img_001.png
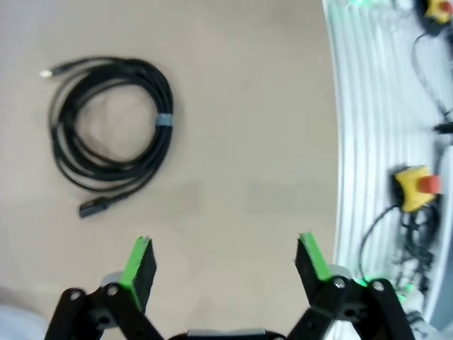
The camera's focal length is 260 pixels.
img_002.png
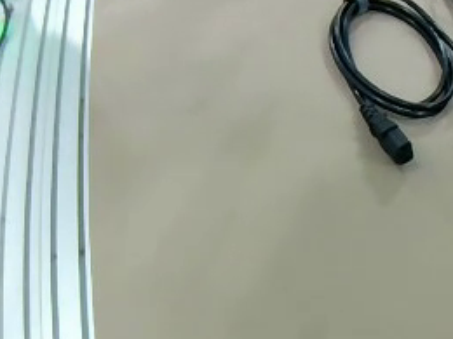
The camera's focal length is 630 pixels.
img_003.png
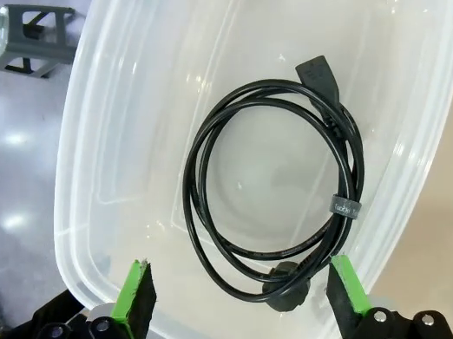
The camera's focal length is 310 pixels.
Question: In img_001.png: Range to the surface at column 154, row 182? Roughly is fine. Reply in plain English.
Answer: The surface at column 154, row 182 has a depth from the camera of 0.26 m.

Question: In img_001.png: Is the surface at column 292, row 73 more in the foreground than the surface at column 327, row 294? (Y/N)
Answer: N

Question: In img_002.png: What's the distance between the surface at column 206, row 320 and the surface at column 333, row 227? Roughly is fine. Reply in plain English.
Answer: A straight line from the surface at column 206, row 320 to the surface at column 333, row 227 would be 0.11 m long.

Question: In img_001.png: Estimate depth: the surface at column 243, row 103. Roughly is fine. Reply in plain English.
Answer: The distance from the camera to the surface at column 243, row 103 comes out to 0.26 m.

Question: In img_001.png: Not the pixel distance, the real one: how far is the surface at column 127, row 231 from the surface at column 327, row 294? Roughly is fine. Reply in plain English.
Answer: The real-world distance between the surface at column 127, row 231 and the surface at column 327, row 294 is approximately 0.22 m.

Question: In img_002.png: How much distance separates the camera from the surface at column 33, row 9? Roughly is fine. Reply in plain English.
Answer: Looking through the camera, the surface at column 33, row 9 is about 0.86 m away.

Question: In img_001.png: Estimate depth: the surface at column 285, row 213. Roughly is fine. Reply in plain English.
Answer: Seen from the camera, the surface at column 285, row 213 lies at a depth of 0.28 m.

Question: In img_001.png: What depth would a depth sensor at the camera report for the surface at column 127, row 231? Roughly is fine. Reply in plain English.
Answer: The surface at column 127, row 231 lies at roughly 0.26 m from the camera.

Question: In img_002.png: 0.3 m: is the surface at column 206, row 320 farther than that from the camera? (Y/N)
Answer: Y

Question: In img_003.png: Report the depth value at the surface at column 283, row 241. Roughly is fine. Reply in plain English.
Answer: The surface at column 283, row 241 sits 0.27 m from the camera.

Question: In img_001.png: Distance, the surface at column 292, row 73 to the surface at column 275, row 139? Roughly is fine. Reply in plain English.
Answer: From the surface at column 292, row 73 to the surface at column 275, row 139 it is 0.08 m.

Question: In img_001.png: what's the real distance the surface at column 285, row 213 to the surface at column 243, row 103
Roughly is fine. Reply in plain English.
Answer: The vector from the surface at column 285, row 213 to the surface at column 243, row 103 has a length of 0.13 m.

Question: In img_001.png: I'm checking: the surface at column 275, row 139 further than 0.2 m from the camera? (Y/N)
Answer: Y

